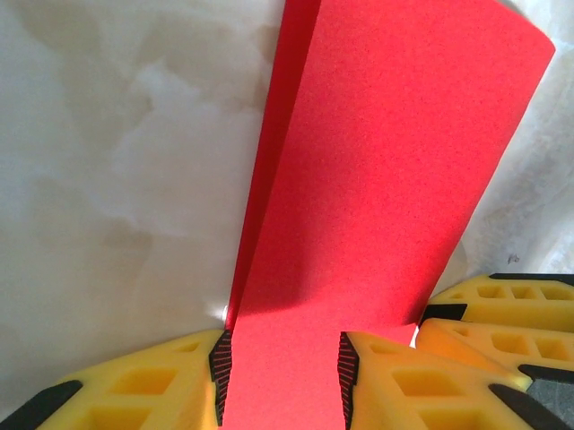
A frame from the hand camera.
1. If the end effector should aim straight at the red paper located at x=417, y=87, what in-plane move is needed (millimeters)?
35 mm right / 62 mm up
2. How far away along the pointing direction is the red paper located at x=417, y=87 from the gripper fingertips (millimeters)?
29 mm
